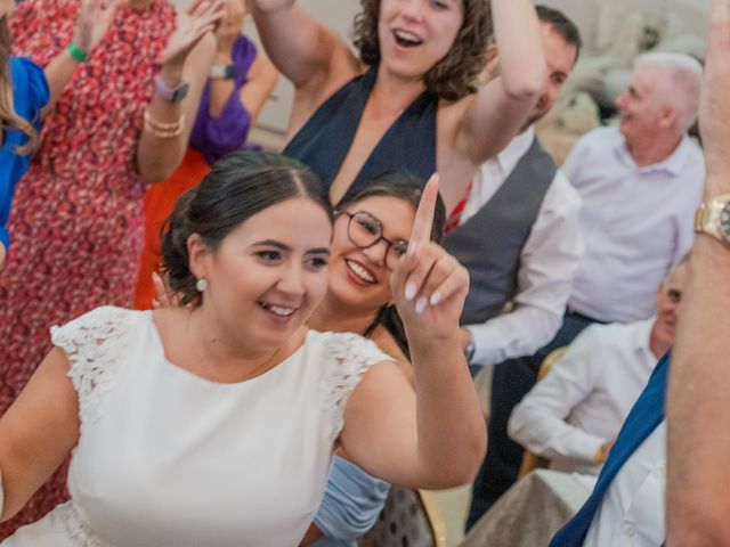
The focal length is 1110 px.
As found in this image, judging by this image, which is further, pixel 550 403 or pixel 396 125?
pixel 550 403

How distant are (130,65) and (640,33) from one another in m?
4.22

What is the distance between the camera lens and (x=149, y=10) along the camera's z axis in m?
2.38

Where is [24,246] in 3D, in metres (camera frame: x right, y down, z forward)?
(-0.72, -0.06, 2.34)

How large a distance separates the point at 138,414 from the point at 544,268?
162cm

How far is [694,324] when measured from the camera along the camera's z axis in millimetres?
958

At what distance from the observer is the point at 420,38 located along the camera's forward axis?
2221mm

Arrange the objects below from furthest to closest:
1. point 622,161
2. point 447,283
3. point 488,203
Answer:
point 622,161 > point 488,203 > point 447,283

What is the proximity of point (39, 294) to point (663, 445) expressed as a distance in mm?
1397

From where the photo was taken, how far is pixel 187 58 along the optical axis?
242cm

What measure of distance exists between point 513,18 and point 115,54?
33.5 inches

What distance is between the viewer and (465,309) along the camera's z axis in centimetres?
294

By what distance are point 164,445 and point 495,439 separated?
6.75ft

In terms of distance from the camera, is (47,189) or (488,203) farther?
(488,203)

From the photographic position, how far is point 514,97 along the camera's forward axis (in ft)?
6.70

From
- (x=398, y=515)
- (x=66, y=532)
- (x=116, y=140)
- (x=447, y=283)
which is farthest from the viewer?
(x=116, y=140)

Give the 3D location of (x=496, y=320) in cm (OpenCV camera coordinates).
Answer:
(34, 12, 291)

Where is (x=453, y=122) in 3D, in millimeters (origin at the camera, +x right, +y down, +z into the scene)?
(176, -300, 2207)

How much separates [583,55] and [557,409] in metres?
3.59

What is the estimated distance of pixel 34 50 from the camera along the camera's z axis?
2340 mm

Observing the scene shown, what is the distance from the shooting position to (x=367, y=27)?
2367 mm

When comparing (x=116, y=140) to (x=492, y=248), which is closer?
(x=116, y=140)

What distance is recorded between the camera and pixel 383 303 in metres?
2.05
